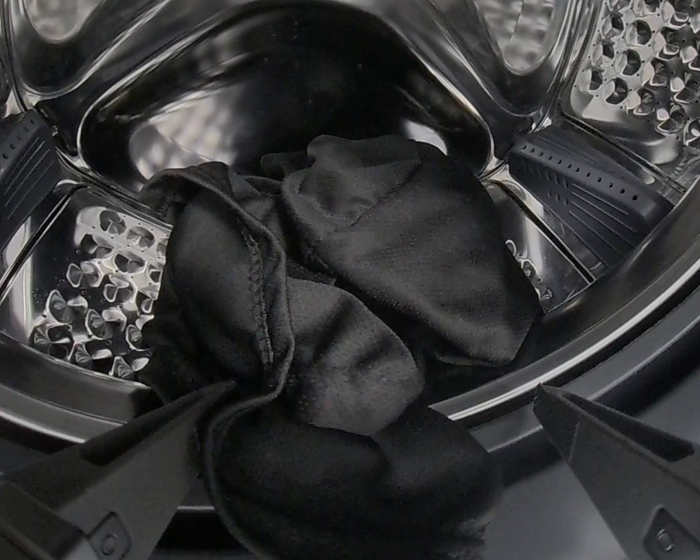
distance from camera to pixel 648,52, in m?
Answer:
Roughly 0.134 m from the viewpoint.
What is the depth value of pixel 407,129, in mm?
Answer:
Roughly 253 mm from the viewpoint.
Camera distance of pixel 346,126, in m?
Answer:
Roughly 0.243 m.
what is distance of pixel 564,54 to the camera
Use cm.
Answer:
Estimated at 21.0 cm.
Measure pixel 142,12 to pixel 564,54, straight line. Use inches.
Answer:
About 14.1 in, straight-line.
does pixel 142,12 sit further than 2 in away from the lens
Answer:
yes
